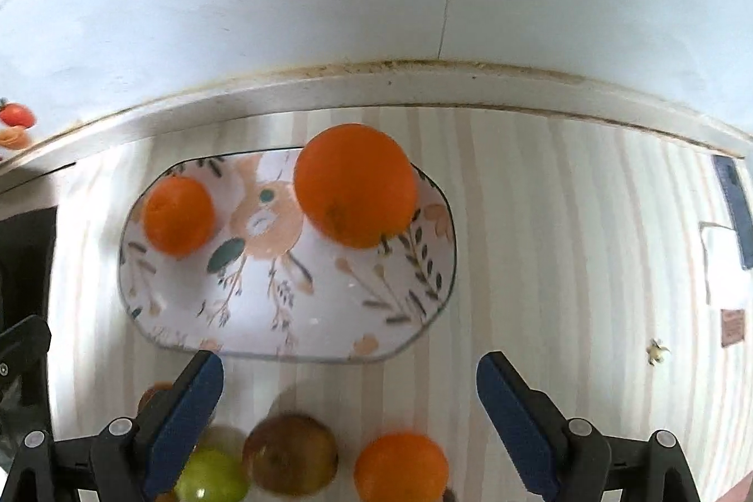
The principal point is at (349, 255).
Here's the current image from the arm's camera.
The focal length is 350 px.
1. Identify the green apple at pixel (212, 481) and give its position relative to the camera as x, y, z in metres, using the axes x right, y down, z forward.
(-0.098, 0.160, 0.199)
